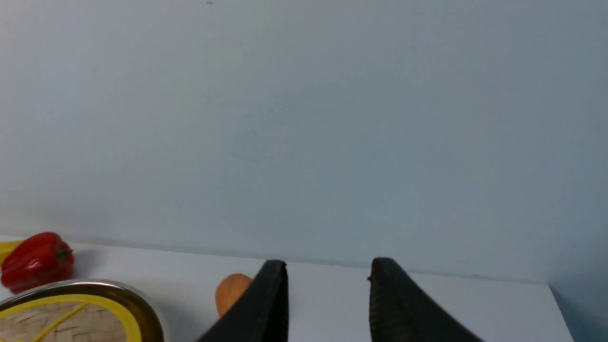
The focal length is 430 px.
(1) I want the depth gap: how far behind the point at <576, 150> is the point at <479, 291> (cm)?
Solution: 12.5
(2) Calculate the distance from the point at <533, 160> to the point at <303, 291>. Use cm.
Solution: 36.4
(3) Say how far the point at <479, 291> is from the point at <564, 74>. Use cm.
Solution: 33.2
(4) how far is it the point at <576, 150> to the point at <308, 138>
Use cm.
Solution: 32.6
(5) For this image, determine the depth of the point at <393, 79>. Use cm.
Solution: 50.6
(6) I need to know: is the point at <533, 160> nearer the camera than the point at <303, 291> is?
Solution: yes
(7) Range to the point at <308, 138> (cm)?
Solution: 56.5
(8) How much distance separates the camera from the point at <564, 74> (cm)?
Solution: 47.7
